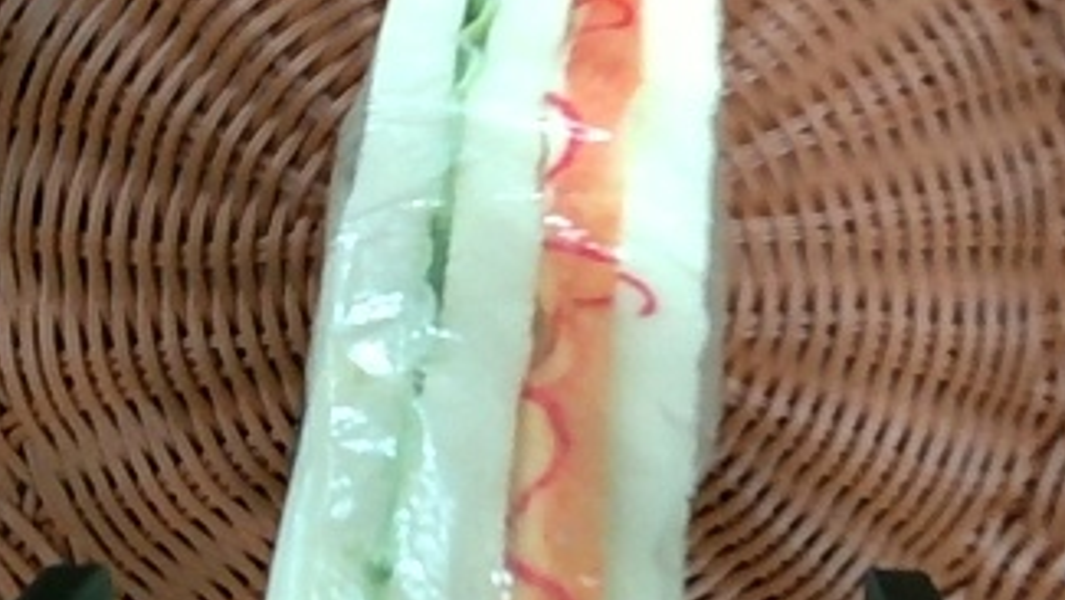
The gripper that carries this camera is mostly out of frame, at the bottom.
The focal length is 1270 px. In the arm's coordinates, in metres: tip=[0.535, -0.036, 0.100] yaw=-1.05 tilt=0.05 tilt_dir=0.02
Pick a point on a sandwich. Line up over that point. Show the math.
Sandwich: pixel (522, 332)
Where the gripper would land: (498, 591)
Error right in the image ≈ 0.003 m
Error up in the image ≈ 0.034 m
Image right, in the arm's axes = (cos(yaw), sin(yaw)) = (cos(-1.05), sin(-1.05)) = (0.498, -0.867)
Image up, in the arm's axes = (-sin(yaw), cos(yaw)) = (0.867, 0.498)
Move = error right × image right + error up × image up = 0.003 × (0.498, -0.867) + 0.034 × (0.867, 0.498) = (0.031, 0.014) m
Target = tip + move = (0.535, -0.036) + (0.031, 0.014) = (0.566, -0.022) m
Length of the move = √(0.031² + 0.014²) = 0.034 m
Lined up before the move (within 0.02 m)? 0.034 ≥ 0.02, so no
